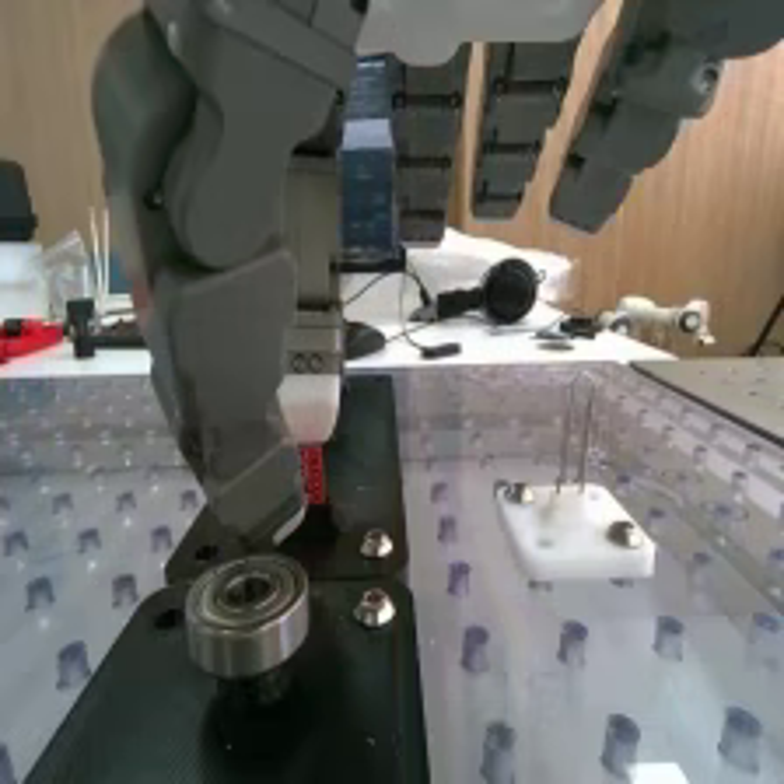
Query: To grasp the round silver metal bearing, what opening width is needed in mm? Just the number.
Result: 23
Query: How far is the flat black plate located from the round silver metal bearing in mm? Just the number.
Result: 22
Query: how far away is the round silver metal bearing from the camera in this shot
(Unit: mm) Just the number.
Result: 90
